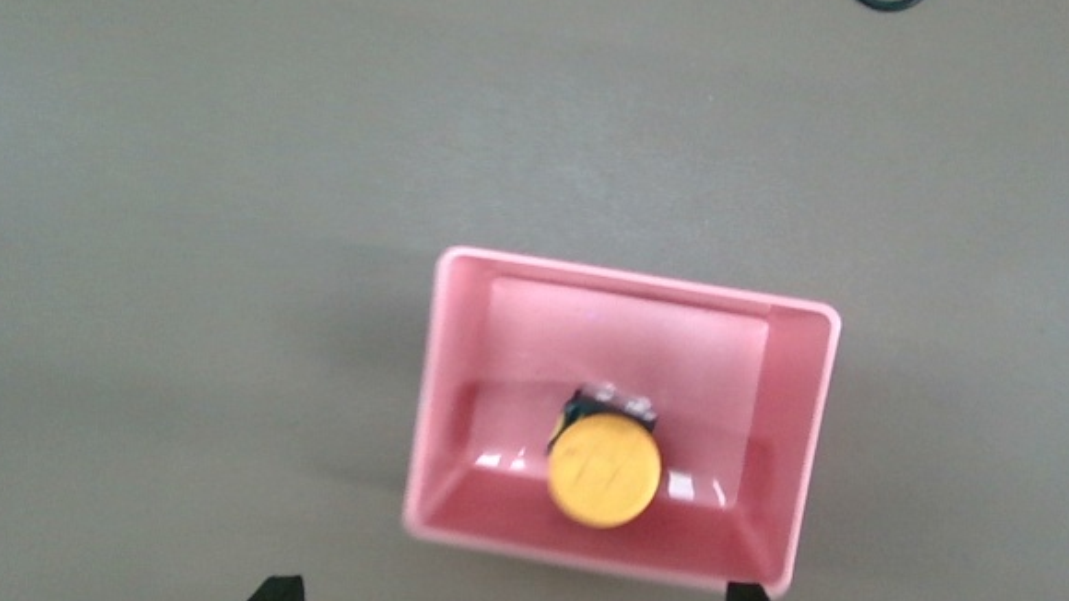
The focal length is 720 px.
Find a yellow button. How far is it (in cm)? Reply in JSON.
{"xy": [603, 461], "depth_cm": 24.0}
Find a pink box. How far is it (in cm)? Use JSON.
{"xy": [730, 364], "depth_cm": 31.9}
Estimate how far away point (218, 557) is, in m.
0.340
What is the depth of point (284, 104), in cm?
31.9
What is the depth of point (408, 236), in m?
0.321
